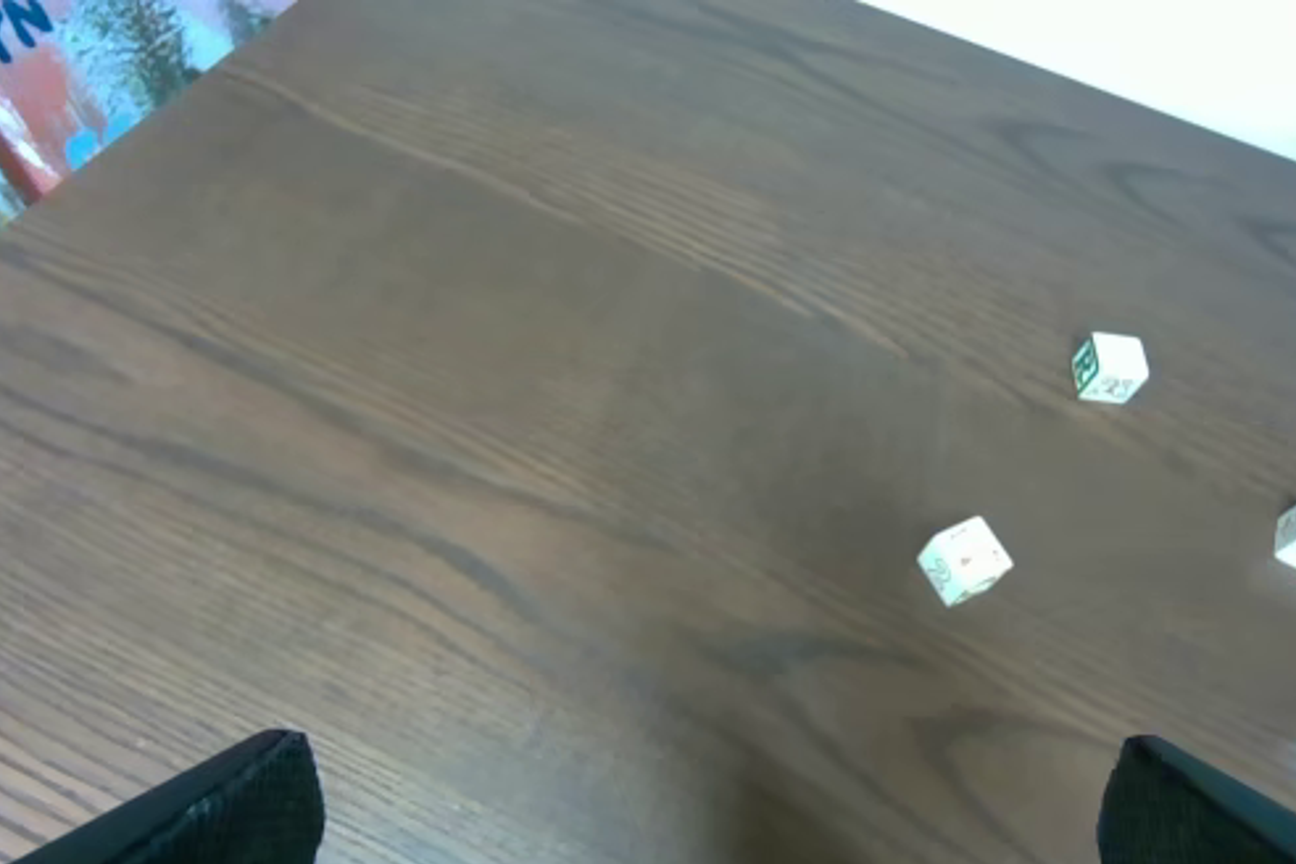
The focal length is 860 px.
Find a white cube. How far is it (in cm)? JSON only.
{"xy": [965, 562], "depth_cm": 42.5}
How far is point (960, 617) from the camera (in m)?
0.438
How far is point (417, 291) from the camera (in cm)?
50.5
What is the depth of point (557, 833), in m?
0.365
